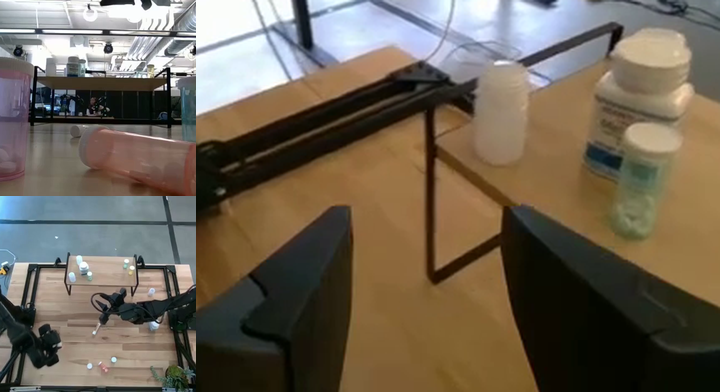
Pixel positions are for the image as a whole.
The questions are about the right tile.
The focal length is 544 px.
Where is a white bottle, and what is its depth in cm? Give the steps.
Location: (502, 106)
Endpoints: (493, 165), (507, 60)
Span in pixels = √((507 − 493)² + (165 − 60)²) = 106 px
Actual span ≈ 6.8 cm
Depth = focal length × actual span / span in pixels = 544 × 6.8 / 106 = 34.9 cm
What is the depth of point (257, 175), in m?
0.587
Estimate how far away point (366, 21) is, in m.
3.027
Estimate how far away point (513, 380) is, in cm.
38.3
